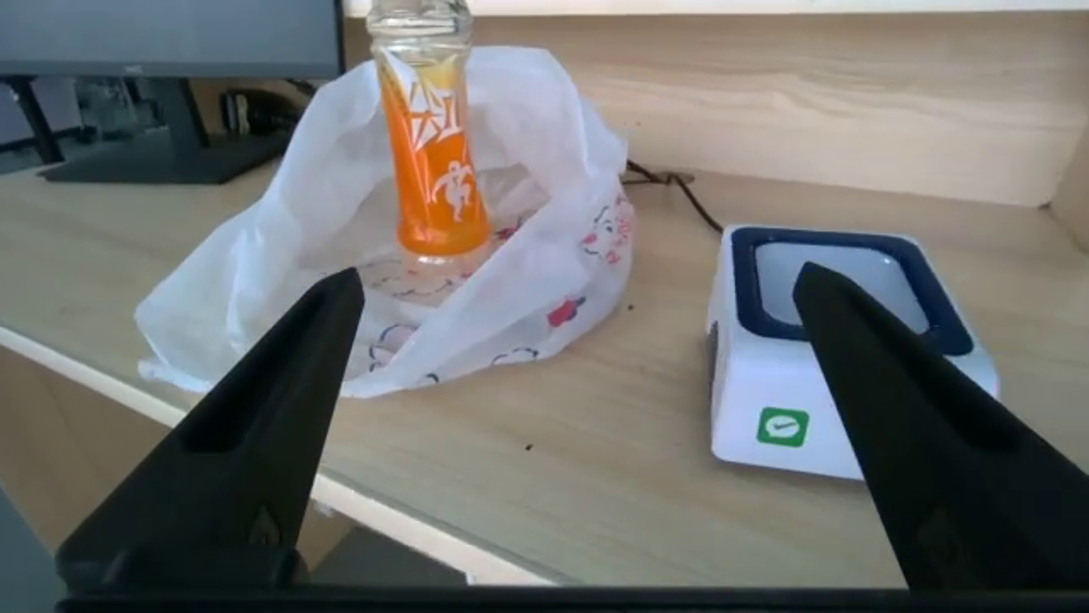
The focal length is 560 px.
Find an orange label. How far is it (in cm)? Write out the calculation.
Pixel: (444, 229)
Endpoints: (423, 67), (447, 254)
Span in the image = √((447 - 423)² + (254 - 67)²) = 189 px
Actual span ≈ 12.7 cm
Depth = focal length × actual span / span in the image = 560 × 12.7 / 189 = 37.6 cm
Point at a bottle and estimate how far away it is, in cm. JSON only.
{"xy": [421, 28], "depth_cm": 33.7}
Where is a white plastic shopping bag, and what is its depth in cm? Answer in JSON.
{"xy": [444, 326], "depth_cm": 28.8}
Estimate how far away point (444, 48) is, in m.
0.344
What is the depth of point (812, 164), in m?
0.558
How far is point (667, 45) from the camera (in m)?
0.560
